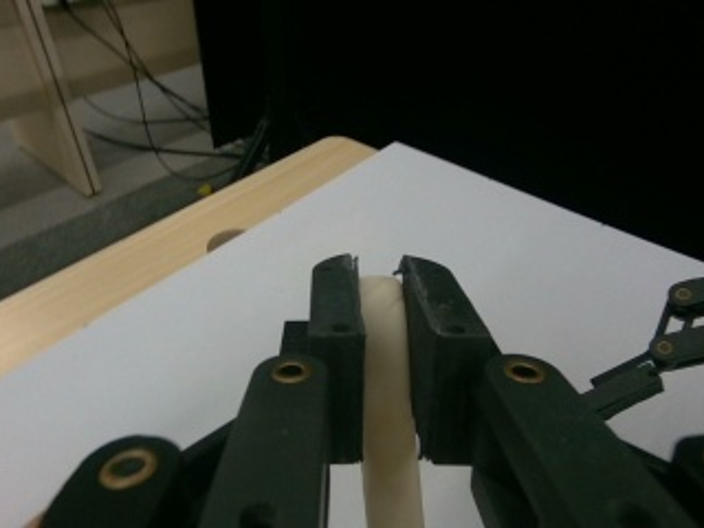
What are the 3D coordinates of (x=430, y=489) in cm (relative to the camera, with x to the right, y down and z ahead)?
(4.4, 12.9, 27.3)

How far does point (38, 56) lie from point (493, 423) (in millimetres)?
1613

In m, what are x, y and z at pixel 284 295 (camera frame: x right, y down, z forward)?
(-0.054, 0.025, 0.381)

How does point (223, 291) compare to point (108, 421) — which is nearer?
point (108, 421)

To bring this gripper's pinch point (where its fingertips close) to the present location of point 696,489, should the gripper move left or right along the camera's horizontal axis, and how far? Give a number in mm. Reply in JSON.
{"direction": "right", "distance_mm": 30}

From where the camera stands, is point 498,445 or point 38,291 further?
point 38,291

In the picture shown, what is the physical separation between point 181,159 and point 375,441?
6.172 ft

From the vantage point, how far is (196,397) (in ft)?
1.011

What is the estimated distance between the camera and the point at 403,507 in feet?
0.310

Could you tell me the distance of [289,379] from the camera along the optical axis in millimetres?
68

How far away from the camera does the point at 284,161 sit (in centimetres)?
57.6

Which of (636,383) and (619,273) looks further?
(619,273)

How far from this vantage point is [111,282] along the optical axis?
40.8cm

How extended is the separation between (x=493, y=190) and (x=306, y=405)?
0.478 meters

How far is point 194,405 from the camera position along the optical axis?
30.3cm

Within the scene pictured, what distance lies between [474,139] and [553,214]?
27.56 inches

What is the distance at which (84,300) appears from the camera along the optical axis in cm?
39.0

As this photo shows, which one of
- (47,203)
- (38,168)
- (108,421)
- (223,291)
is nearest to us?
(108,421)

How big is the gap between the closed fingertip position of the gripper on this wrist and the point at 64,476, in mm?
254

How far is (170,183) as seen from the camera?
1.681 meters

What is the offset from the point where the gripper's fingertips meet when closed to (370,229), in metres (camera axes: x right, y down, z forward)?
(0.011, -0.039, 0.334)

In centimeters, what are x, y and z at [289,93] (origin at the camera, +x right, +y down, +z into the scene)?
(-18.1, -49.0, 136.4)

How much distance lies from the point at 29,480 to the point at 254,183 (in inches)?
13.97

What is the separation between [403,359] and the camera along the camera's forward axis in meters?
0.096

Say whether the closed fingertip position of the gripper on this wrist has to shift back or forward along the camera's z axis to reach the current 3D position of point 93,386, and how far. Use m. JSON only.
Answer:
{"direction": "forward", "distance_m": 0.195}

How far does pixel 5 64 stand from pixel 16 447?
137.4cm

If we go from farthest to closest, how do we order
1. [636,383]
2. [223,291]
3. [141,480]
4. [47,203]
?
[47,203]
[223,291]
[636,383]
[141,480]
